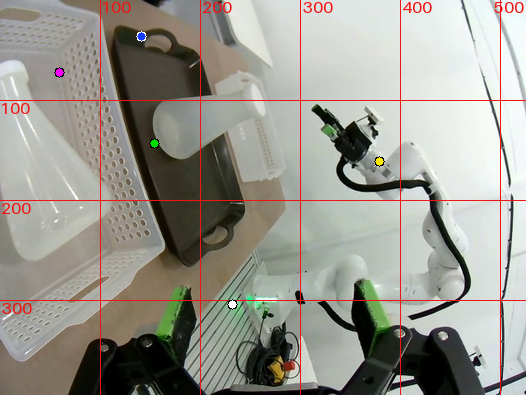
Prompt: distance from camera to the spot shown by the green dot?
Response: The spot shown by the green dot sits about 44.8 cm away.

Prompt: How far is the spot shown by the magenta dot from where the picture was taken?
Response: Its depth is about 27.9 cm.

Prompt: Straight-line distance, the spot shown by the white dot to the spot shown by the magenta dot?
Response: It's about 80.0 cm.

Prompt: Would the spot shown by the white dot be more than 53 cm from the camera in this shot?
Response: yep

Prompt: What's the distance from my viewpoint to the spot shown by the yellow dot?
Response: Estimated at 77.5 cm.

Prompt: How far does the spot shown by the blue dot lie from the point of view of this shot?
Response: Looks like 41.8 cm.

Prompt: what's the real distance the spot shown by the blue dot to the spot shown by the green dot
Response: I get 19.1 cm.

